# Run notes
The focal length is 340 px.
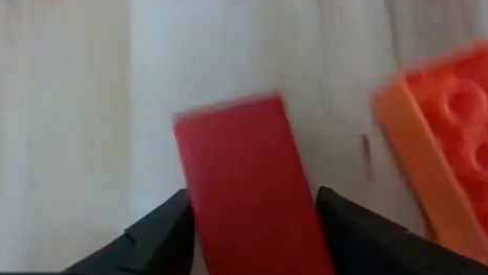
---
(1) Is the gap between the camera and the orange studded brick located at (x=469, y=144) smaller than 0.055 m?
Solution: No
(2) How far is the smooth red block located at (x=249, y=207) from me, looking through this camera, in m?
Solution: Approx. 0.083 m
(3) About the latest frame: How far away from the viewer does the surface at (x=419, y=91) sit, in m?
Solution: Approx. 0.105 m
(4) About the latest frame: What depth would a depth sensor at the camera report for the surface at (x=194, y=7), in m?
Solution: Approx. 0.128 m
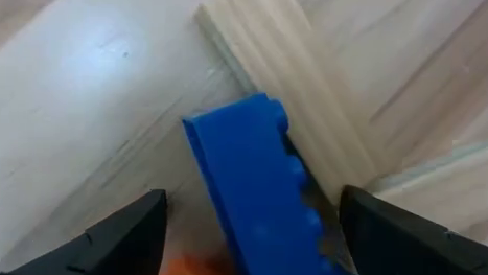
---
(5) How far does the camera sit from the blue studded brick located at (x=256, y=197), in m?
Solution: Approx. 0.086 m
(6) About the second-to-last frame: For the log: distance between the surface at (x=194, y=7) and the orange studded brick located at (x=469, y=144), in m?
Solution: Approx. 0.102 m
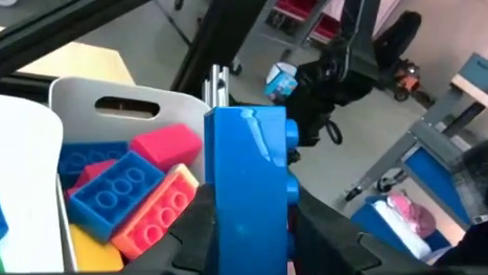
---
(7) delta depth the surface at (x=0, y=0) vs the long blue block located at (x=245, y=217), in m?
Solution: Approx. 1.881 m
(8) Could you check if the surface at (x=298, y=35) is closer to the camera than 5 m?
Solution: Yes
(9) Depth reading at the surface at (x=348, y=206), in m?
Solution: Approx. 2.287 m
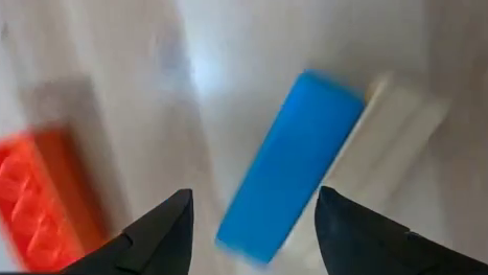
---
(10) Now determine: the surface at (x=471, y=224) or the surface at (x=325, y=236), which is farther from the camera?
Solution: The surface at (x=471, y=224)
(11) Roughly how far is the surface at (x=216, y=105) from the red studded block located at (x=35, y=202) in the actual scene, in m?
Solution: Approx. 0.086 m
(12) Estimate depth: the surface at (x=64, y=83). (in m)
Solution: Approx. 0.148 m
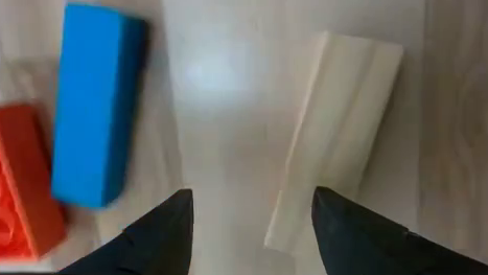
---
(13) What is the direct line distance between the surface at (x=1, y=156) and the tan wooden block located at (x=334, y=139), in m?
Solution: Approx. 0.127 m
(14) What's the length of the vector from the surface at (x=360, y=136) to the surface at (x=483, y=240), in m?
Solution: Approx. 0.059 m
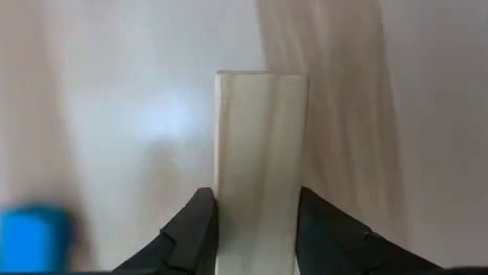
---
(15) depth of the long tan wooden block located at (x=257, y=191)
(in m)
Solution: Approx. 0.095 m
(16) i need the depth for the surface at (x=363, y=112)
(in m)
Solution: Approx. 0.138 m
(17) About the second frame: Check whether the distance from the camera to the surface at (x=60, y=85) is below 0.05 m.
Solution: No
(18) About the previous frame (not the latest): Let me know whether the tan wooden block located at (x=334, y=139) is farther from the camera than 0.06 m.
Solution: Yes
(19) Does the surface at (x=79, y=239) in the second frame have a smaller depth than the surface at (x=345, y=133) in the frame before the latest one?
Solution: Yes
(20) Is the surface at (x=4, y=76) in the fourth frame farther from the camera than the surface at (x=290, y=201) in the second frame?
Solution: Yes
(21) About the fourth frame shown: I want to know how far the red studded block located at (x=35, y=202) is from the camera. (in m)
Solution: Approx. 0.134 m
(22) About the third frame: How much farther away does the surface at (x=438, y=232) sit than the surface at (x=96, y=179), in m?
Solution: Approx. 1.921 m
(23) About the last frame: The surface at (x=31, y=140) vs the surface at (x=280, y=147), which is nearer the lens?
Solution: The surface at (x=280, y=147)
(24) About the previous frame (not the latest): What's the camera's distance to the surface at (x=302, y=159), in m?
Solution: Approx. 0.130 m
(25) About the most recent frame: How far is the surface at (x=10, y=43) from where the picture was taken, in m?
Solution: Approx. 0.141 m
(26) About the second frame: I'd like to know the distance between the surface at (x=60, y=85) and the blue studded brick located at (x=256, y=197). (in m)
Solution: Approx. 0.068 m
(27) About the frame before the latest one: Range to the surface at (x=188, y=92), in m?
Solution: Approx. 0.133 m
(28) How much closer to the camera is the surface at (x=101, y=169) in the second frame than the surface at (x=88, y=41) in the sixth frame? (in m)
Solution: 0.035 m
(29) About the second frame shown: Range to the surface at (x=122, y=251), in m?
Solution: Approx. 0.069 m
